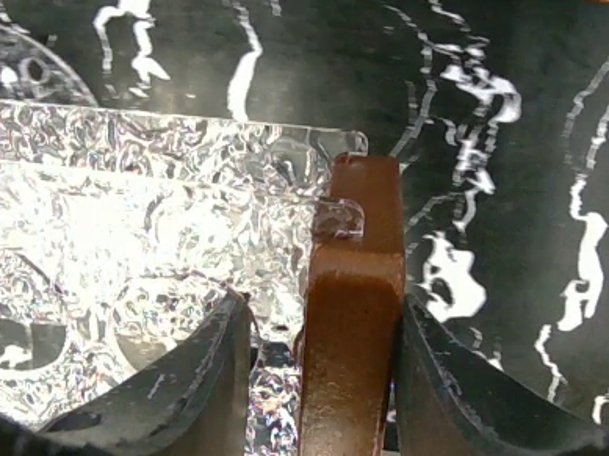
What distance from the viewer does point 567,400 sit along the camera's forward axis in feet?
0.865

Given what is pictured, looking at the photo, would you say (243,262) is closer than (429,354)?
No

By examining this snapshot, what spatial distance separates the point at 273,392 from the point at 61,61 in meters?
0.165

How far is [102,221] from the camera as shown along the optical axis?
13.6cm

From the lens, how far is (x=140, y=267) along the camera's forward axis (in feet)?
0.462

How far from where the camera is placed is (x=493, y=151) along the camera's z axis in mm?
231

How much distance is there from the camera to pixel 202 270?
0.459ft

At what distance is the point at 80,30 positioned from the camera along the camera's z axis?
237mm

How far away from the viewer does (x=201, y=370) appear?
9.6 cm

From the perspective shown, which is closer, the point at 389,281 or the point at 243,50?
the point at 389,281

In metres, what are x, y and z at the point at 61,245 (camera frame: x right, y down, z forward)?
(-0.054, 0.004, 0.140)

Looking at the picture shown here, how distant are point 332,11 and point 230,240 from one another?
0.397 ft

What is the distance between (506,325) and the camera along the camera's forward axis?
0.255 metres

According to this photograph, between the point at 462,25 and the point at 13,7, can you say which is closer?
the point at 462,25

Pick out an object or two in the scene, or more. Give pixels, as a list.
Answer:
- clear-shelved rack (351, 303)

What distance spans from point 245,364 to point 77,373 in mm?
59

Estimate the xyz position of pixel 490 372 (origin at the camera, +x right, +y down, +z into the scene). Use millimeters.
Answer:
(29, 22, 93)

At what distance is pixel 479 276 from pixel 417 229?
0.033m
